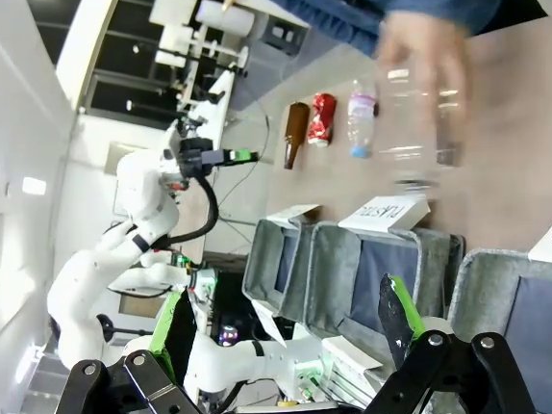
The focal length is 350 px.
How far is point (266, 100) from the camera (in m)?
3.655
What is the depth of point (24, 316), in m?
3.336
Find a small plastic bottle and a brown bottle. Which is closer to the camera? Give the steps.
Small plastic bottle: pixel (362, 104), depth ≈ 68.6 cm
Brown bottle: pixel (295, 133), depth ≈ 98.1 cm
Depths: 68.6 < 98.1
Answer: small plastic bottle
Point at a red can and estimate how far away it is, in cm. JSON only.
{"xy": [319, 136], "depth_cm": 83.7}
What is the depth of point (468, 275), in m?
0.361
